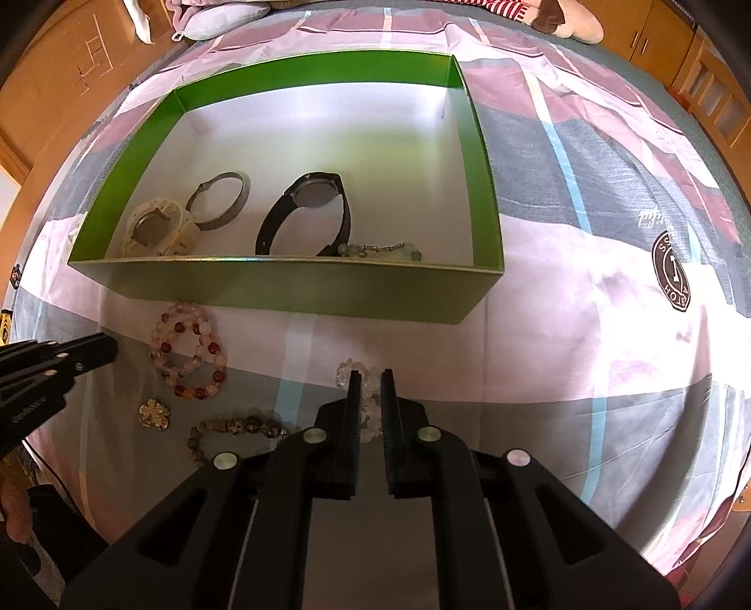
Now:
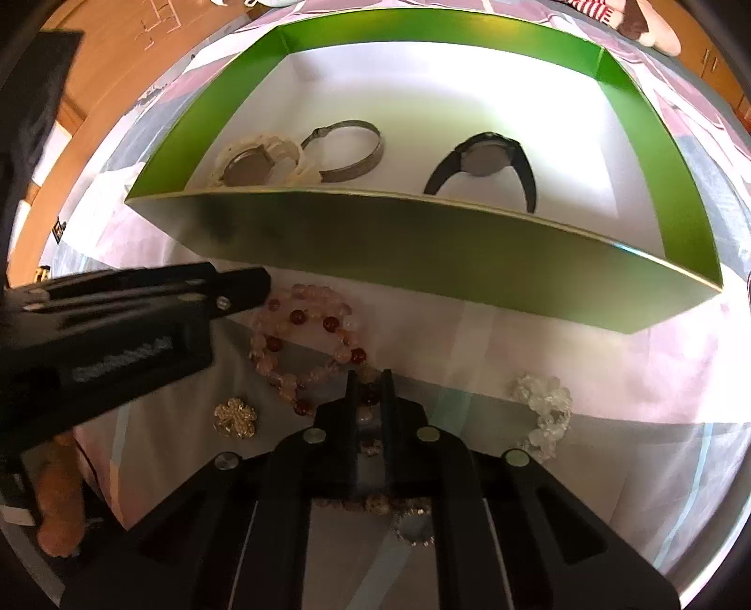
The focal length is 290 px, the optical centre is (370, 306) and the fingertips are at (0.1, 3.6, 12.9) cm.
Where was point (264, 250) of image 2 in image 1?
[161, 291]
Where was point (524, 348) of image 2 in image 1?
[340, 345]
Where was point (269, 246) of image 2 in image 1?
[163, 288]
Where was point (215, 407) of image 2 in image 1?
[140, 407]
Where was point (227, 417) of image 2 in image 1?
[148, 413]
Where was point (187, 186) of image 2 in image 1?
[109, 247]
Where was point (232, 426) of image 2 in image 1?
[151, 420]
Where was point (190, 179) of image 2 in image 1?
[112, 238]
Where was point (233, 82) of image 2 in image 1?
[142, 146]
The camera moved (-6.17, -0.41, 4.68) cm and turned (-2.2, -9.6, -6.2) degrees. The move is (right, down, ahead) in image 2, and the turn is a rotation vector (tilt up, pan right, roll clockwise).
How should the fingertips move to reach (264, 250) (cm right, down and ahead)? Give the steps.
Match in image 1: (161, 291)
Lens distortion: too large to triangulate
Depth ≈ 13.1 cm
Right of the camera ≈ -5.1 cm
Down from the camera ≈ -2.7 cm
From the fingertips = (right, down, depth) − fingertips = (-5.1, -2.7, 13.1) − (0.1, 3.6, 12.9) = (-5.2, -6.3, 0.2) cm
Between the fingers? no
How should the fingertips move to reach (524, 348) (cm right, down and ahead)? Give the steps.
Match in image 1: (340, 345)
Lens distortion: too large to triangulate
Depth ≈ 12.0 cm
Right of the camera ≈ 7.1 cm
Down from the camera ≈ 2.0 cm
From the fingertips = (right, down, depth) − fingertips = (7.1, 2.0, 12.0) − (0.1, 3.6, 12.9) = (7.0, -1.6, -0.9) cm
Between the fingers? no
